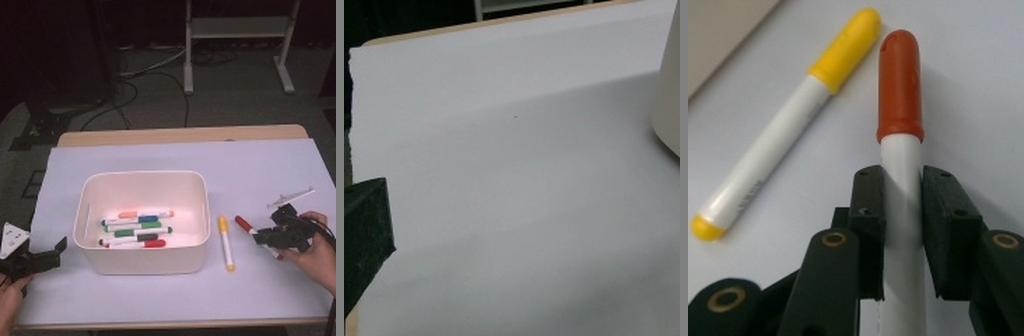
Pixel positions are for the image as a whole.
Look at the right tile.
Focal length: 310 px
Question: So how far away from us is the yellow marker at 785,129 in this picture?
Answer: 0.143 meters.

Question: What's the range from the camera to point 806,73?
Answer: 0.164 meters.

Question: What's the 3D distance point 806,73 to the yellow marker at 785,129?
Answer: 0.040 meters.

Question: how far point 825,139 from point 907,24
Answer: 0.076 meters.

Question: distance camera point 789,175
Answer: 0.148 meters.

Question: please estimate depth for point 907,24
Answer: 0.160 meters.

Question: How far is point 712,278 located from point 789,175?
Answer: 0.058 meters.

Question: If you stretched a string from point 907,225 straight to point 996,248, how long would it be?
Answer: 0.028 meters.

